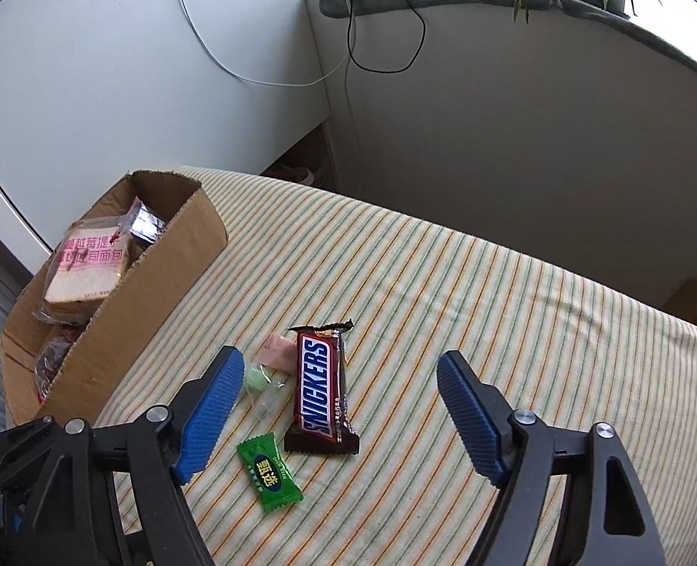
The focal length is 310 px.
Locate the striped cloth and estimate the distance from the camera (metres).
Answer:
(512,331), 0.174 metres

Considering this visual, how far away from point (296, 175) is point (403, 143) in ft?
0.885

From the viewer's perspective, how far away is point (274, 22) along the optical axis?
39.8 cm

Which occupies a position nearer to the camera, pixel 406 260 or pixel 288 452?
pixel 288 452

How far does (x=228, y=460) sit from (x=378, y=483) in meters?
0.088

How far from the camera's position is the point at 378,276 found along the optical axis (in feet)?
0.700

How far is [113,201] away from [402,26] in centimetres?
52.1

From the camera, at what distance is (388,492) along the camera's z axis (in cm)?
13.4

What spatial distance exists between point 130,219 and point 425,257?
244 mm

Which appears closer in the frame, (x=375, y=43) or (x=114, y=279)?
(x=114, y=279)

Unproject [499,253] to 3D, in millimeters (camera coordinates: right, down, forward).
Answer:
(111, -21, 209)

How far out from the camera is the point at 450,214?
2.213 feet

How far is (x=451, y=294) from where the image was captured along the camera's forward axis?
197 millimetres

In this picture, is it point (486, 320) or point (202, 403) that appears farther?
point (486, 320)

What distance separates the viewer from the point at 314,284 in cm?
21.8

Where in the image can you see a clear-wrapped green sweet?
[258,381]

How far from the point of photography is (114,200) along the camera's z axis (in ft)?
0.879

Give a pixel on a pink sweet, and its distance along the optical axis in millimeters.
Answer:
(278, 349), 188 millimeters

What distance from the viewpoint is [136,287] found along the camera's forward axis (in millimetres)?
177

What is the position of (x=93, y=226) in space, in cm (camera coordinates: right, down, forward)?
(-24.3, -5.2, 21.8)

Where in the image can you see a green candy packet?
(269, 472)

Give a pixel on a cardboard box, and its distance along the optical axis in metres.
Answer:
(135, 316), 0.185 metres
